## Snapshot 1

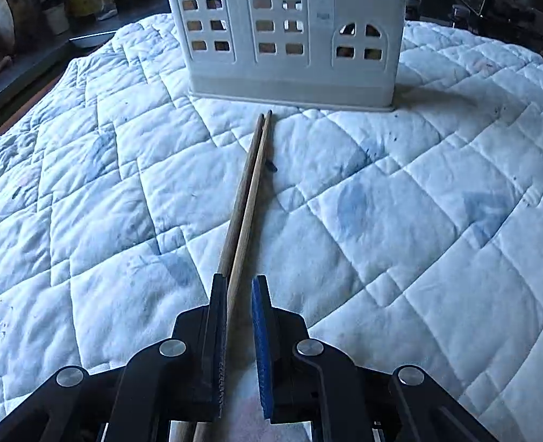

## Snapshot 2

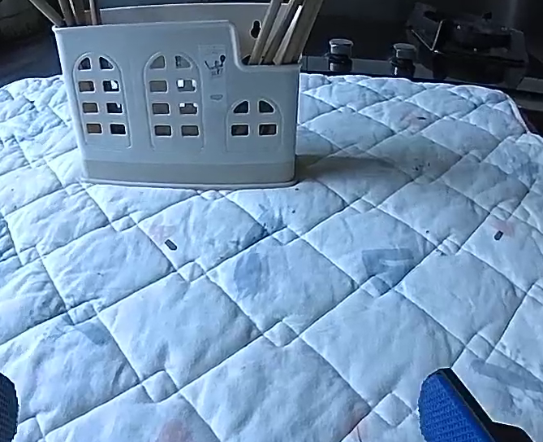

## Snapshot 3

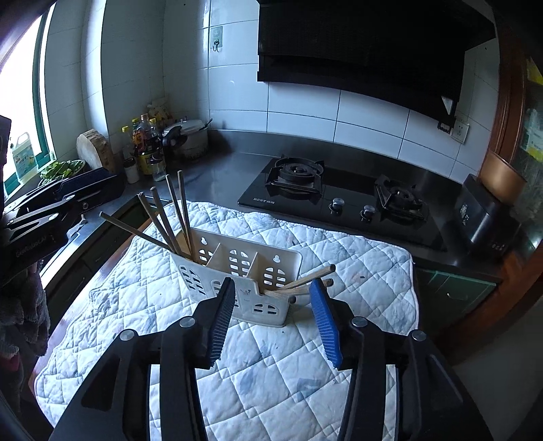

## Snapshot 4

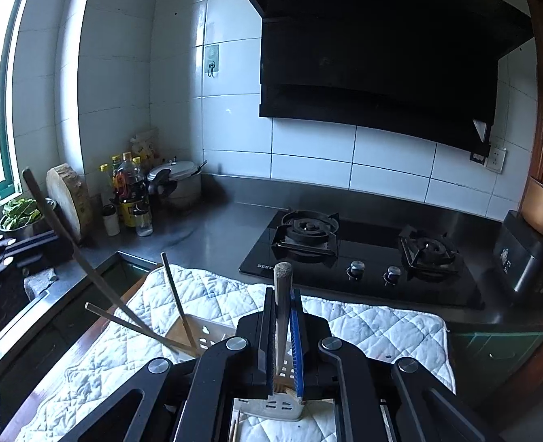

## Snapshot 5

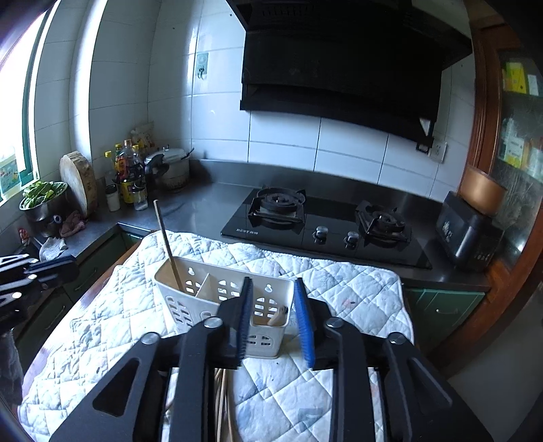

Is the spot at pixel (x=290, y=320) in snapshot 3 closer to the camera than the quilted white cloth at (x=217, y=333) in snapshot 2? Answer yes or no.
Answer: No.
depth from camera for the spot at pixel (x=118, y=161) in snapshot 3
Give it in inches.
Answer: Approximately 30.9 inches.
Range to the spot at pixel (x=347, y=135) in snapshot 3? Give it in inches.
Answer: Approximately 33.2 inches.
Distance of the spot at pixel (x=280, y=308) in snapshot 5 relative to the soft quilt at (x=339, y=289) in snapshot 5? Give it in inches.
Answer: Approximately 8.3 inches.
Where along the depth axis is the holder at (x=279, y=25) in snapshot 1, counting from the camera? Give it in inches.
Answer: Approximately 8.5 inches.
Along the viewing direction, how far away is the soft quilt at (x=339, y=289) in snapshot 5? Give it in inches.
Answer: Approximately 17.8 inches.
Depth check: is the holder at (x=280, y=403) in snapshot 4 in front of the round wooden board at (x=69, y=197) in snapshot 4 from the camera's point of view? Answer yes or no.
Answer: Yes.
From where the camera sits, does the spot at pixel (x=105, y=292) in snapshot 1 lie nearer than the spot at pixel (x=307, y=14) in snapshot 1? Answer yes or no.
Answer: Yes.
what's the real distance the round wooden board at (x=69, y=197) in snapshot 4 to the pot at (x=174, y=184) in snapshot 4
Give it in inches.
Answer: Approximately 16.3 inches.
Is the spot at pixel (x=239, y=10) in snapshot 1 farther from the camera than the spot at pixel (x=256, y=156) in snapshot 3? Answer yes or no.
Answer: No.
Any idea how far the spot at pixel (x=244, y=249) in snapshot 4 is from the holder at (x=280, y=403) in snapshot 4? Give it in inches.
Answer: Approximately 21.0 inches.
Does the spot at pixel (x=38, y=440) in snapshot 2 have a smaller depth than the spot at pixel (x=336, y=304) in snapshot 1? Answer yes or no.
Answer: No.
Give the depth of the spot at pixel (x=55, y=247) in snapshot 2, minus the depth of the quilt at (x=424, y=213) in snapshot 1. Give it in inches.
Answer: 6.1 inches.
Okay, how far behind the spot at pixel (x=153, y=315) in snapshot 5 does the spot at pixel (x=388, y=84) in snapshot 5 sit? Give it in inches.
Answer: Approximately 9.6 inches.
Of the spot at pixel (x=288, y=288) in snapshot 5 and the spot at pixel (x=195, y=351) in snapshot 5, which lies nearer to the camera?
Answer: The spot at pixel (x=195, y=351) in snapshot 5.
